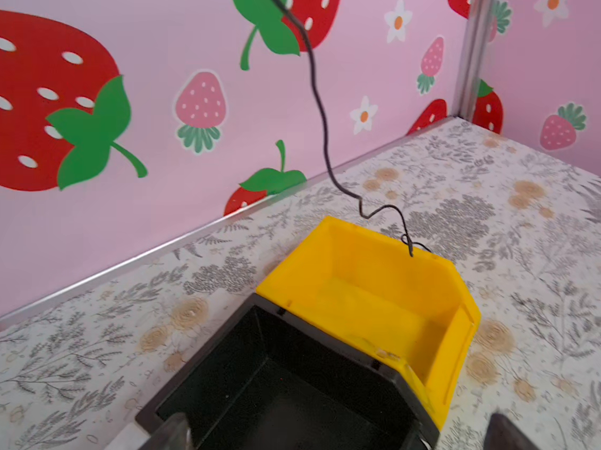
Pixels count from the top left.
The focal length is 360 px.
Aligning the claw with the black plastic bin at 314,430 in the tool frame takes 1.9 cm to the left and 19.3 cm down.
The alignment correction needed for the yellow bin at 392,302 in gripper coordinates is 6.3 cm to the right and 16.2 cm down.
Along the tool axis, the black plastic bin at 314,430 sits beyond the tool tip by 13.8 cm.
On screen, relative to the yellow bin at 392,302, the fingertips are lower.
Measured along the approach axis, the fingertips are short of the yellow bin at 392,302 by 26.1 cm.
